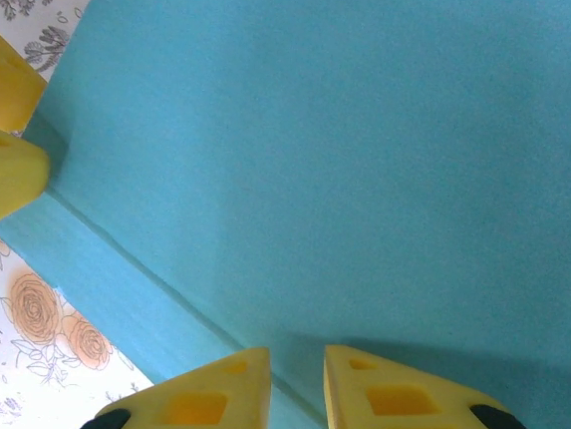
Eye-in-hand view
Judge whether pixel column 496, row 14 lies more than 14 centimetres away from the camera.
no
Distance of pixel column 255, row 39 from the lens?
9.9 centimetres
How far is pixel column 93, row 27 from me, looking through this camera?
11.6 centimetres
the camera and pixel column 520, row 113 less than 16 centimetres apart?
yes
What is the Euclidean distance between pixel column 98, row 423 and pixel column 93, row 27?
10.8 centimetres
